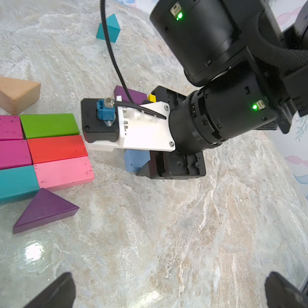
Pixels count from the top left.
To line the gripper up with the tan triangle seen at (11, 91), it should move eighteen centimetres left and six centimetres up.
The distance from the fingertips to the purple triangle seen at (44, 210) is sixteen centimetres.
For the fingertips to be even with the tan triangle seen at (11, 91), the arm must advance seventeen centimetres.
